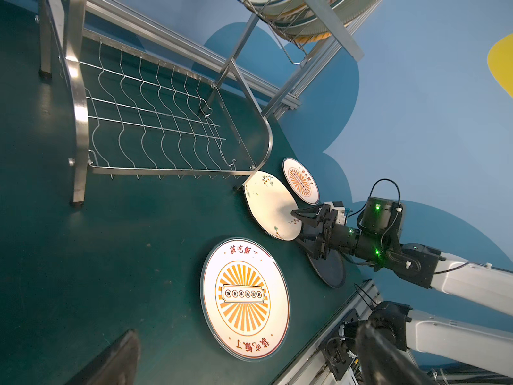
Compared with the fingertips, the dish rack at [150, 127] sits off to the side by 0.191 meters to the left.
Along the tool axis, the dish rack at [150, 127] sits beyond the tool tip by 0.379 meters.
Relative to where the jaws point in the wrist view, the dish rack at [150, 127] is 0.028 meters up.
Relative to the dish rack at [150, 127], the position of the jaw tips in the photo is lower.
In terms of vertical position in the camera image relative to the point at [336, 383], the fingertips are further up.
